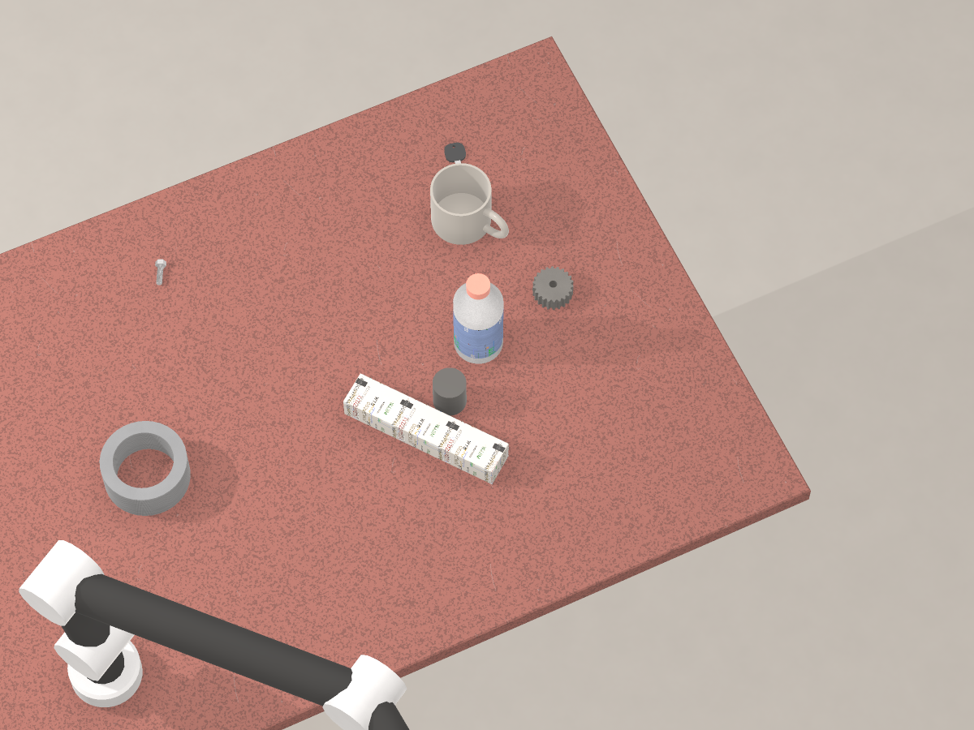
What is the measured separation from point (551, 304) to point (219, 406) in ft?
1.466

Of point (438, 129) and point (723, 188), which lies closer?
point (438, 129)

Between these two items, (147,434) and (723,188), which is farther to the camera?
(723,188)

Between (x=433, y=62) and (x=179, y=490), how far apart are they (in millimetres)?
1317

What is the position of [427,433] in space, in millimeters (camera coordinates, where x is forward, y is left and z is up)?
(3578, 75, -86)

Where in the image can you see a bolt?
[160, 270]

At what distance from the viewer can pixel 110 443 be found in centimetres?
356.1

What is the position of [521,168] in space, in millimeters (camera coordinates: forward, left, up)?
(3797, -46, 261)

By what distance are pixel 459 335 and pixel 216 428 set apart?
330 mm

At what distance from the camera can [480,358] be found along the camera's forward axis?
3.651 meters

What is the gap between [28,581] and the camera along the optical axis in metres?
3.232

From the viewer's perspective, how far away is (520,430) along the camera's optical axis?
3.623 m

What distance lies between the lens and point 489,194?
369.1 centimetres

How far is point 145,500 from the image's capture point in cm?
352.9

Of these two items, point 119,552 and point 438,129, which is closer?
point 119,552

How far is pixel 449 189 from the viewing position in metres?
3.759

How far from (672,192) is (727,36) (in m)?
0.311

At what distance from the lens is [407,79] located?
4.648 metres
